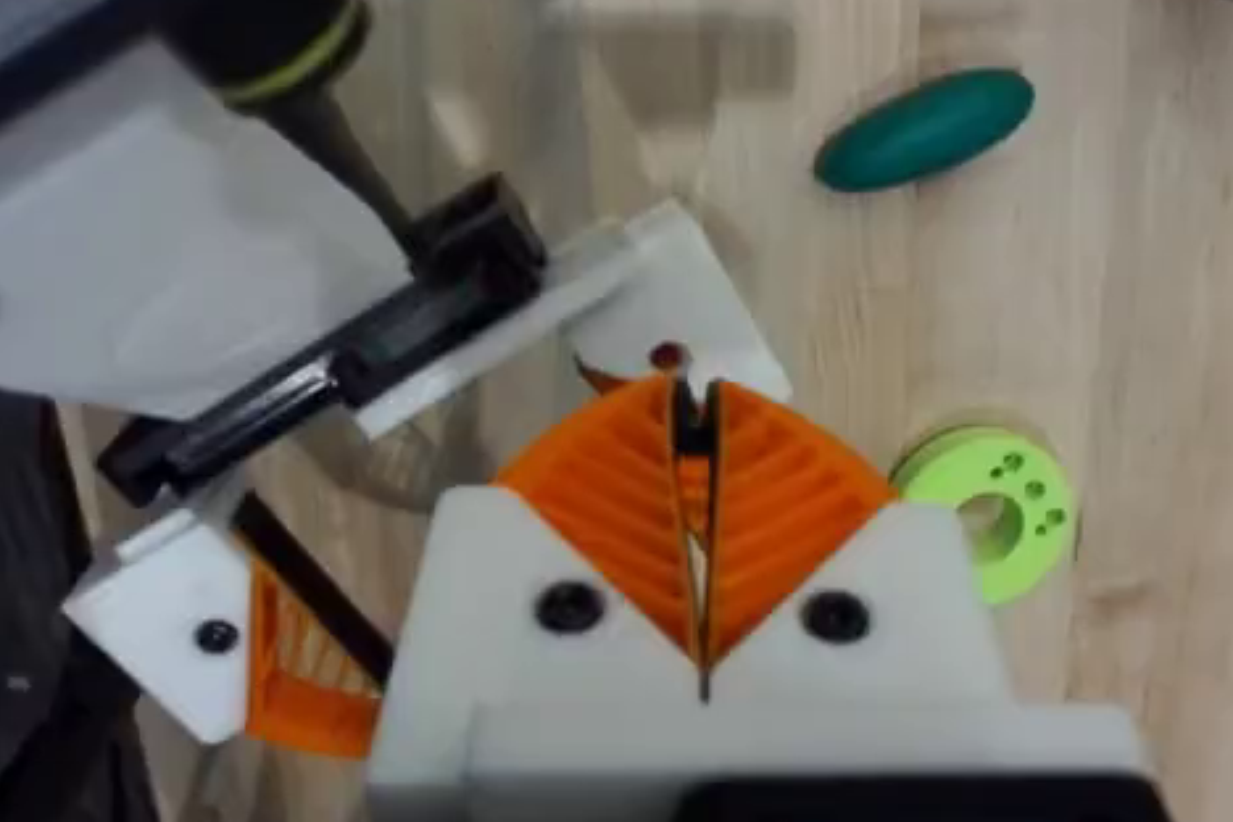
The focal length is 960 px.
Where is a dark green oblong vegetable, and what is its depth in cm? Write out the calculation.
Pixel: (957, 117)
Edges: (819, 177), (1032, 85)
Apparent size = √((1032 - 819)² + (177 - 85)²) = 232 px
True size ≈ 9.0 cm
Depth = focal length × true size / apparent size = 960 × 9.0 / 232 = 37.2 cm
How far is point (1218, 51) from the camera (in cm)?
41.3
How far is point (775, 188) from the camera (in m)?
0.403
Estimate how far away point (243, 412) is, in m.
0.200
